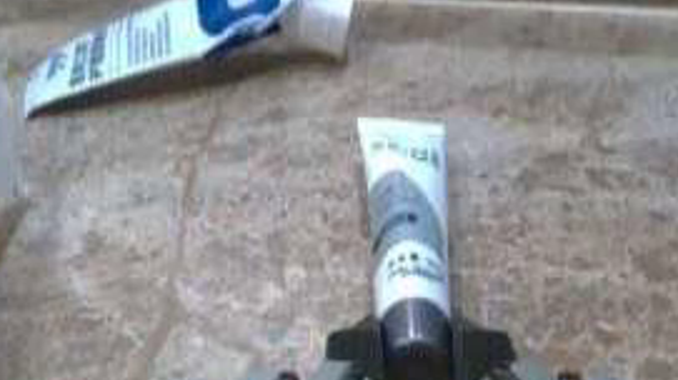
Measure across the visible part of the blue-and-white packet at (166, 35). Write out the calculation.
Physical span ≈ 14.5 cm
Opposite edges: (46, 57), (354, 2)
Apparent span = sqrt((354 - 46)^2 + (57 - 2)^2) = 313 px
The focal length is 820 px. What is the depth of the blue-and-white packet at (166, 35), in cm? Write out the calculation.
Distance = focal length * physical span / apparent span = 820 * 14.5 / 313 = 38.0 cm
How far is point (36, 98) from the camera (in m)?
0.36
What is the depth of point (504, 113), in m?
0.35
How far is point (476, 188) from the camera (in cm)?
30.5
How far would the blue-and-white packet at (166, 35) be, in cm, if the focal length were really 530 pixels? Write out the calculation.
Distance = focal length * physical span / apparent span = 530 * 14.5 / 313 = 24.6 cm
